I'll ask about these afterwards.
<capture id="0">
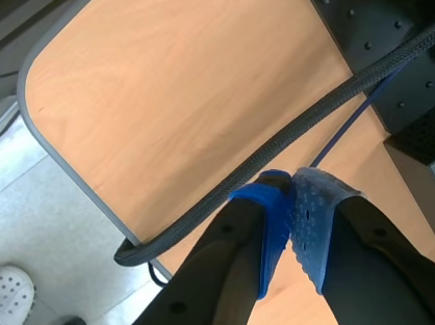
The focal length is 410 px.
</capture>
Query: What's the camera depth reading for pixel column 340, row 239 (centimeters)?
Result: 9.8
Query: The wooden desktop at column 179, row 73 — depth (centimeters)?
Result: 33.6
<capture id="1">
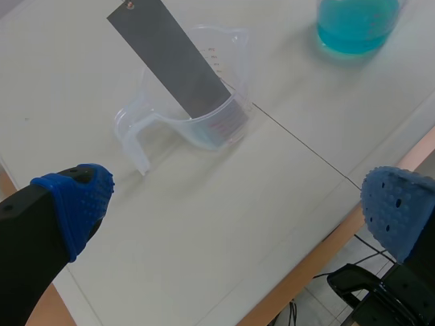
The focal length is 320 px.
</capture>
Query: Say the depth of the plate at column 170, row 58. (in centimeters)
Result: 27.5
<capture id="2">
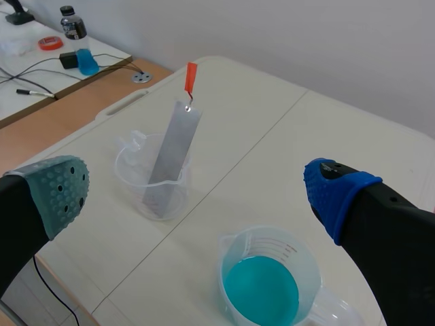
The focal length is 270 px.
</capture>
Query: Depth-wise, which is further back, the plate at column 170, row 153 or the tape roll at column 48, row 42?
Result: tape roll
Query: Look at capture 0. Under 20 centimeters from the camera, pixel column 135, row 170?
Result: no
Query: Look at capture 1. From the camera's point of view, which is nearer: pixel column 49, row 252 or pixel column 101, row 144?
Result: pixel column 49, row 252
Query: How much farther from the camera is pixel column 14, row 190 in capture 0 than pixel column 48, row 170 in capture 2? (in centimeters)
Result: 104.4
